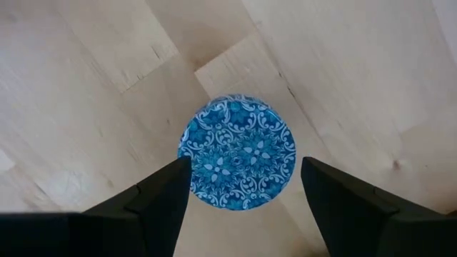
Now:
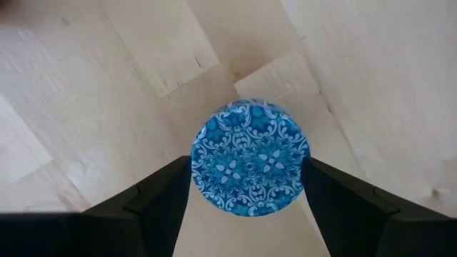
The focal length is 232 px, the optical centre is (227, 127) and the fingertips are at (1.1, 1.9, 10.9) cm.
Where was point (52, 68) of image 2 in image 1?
[4, 69]
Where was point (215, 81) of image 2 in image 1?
[175, 71]
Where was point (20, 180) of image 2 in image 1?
out of view
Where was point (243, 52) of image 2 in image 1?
[200, 40]
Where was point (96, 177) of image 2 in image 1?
[65, 179]
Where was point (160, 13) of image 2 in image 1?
[113, 6]
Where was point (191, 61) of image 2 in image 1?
[149, 53]
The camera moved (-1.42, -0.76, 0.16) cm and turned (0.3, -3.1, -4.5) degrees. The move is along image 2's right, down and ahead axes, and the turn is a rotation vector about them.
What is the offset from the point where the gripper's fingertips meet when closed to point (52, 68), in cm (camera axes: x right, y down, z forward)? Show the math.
Same point in image 1: (4, 69)
Lens distortion: small
Without the rotation = (4, 69) rotated by (-0.3, 3.1, 4.5) degrees = (32, 57)
Parallax in x = 32 - 52 = -20 px
Pixels from centre = 32 - 227 = -195 px
Depth = (focal length * move right - pixels from centre * move ahead) / parallax = (232 * (-1.42) - (-195) * 0.16) / (-20) = (-329.44 - (-31.2)) / (-20) = -298.24 / (-20) = 14.9 cm
Right of the camera ~ -11.4 cm
Down from the camera ~ -3.8 cm
From the fingertips = (right, down, depth) - fingertips = (-11.4, -3.8, 14.9) - (1.1, 1.9, 10.9) = (-12.5, -5.7, 4.0) cm
Between the fingers? no
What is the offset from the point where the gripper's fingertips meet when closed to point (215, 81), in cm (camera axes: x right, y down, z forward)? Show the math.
Same point in image 1: (175, 71)
Lens distortion: small
Without the rotation = (175, 71) rotated by (-0.3, 3.1, 4.5) degrees = (193, 69)
Parallax in x = 193 - 215 = -22 px
Pixels from centre = 193 - 227 = -34 px
Depth = (focal length * move right - pixels from centre * move ahead) / parallax = (232 * (-1.42) - (-34) * 0.16) / (-22) = (-329.44 - (-5.44)) / (-22) = -324 / (-22) = 14.7 cm
Right of the camera = (x - centre x) * depth / focal length = (215 - 227) * 14.7 / 232 = -0.8 cm
Down from the camera = (y - centre y) * depth / focal length = (81 - 127) * 14.7 / 232 = -2.9 cm
From the fingertips = (right, down, depth) - fingertips = (-0.8, -2.9, 14.7) - (1.1, 1.9, 10.9) = (-1.9, -4.8, 3.8) cm
Between the fingers? no
